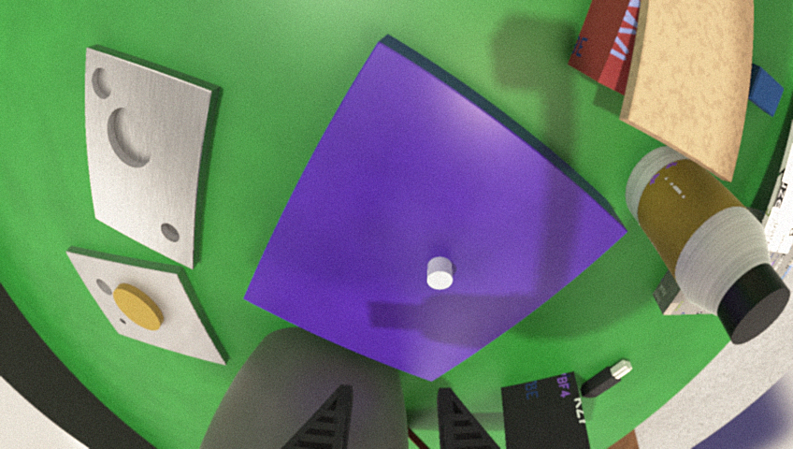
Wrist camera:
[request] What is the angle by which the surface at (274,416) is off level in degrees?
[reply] 86 deg
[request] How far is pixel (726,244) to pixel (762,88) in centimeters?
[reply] 10 centimeters
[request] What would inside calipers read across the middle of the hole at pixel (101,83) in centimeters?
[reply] 2 centimeters
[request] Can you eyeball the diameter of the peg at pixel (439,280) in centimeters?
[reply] 1 centimeter
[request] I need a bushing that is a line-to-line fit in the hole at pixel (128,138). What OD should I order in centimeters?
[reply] 4 centimeters
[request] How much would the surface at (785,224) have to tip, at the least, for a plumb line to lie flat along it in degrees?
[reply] 80 deg
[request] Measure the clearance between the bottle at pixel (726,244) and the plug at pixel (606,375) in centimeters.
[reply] 14 centimeters
